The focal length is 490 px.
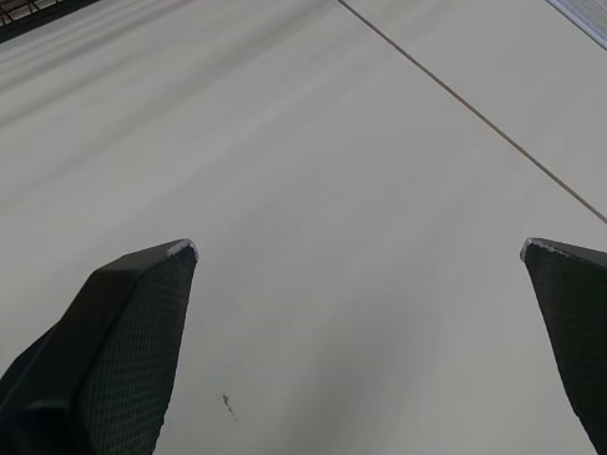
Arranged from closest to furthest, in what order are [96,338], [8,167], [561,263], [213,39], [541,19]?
[96,338] → [561,263] → [8,167] → [213,39] → [541,19]

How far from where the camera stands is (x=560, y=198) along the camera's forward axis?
280mm

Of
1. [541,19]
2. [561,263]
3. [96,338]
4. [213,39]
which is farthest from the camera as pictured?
[541,19]

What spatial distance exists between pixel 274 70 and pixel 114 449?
24.8cm

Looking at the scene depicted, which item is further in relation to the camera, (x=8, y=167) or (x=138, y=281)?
(x=8, y=167)

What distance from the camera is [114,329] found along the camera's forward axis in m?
0.066

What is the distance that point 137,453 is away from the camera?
0.073 metres

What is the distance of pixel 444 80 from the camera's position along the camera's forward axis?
1.010ft

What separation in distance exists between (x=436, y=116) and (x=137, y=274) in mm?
253

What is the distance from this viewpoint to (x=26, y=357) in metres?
0.065

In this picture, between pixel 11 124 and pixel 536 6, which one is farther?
pixel 536 6

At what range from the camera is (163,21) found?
0.281 meters

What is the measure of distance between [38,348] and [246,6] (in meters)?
0.282

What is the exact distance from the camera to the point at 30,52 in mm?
255

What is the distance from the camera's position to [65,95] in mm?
248

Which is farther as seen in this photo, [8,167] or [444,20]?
[444,20]

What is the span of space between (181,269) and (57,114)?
0.187m

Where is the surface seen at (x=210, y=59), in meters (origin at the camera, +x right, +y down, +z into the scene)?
(-0.053, -0.096, 0.276)

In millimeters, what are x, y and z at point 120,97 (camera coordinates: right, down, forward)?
(-95, -67, 253)

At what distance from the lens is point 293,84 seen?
28.1 cm

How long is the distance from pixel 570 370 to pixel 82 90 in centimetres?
25.0

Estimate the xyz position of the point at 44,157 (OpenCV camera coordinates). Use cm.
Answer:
(-12.0, -3.3, 23.0)

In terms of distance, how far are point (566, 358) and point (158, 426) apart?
0.233ft
